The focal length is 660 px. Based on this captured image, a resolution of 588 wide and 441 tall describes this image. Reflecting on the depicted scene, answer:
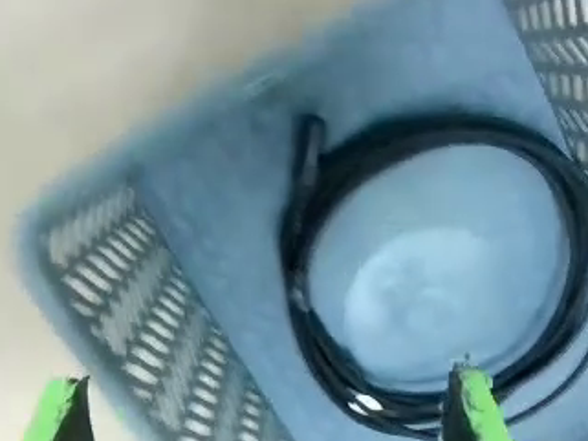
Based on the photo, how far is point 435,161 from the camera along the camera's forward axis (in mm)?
314

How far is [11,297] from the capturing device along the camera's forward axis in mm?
333

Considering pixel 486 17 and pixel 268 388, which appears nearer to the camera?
pixel 486 17

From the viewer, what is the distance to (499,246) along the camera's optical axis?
1.073ft

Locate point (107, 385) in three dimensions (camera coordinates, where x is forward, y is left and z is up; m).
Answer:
(0.207, 0.061, -0.054)

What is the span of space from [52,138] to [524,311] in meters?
0.261

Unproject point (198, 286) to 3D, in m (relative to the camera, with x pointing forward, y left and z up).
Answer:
(0.327, 0.047, -0.033)

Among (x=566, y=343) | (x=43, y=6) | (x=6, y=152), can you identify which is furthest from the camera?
(x=566, y=343)

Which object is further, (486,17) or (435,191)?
(435,191)

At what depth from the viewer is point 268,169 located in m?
0.313

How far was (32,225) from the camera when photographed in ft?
0.624

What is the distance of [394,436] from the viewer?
1.167ft

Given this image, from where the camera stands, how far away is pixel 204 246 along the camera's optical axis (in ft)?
1.055

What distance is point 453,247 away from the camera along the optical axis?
32.7 cm

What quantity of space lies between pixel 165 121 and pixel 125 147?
0.014m

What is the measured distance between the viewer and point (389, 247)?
1.068 ft

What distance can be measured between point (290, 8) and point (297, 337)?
0.524ft

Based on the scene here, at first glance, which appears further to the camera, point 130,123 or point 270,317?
point 270,317

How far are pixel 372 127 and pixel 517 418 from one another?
188 mm

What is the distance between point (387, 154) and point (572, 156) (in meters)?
0.097

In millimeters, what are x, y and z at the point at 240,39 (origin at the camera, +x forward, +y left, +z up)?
(299, 25, 84)

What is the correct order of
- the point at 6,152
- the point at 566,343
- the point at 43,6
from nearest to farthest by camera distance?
the point at 43,6, the point at 6,152, the point at 566,343

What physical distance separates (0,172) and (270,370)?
174mm
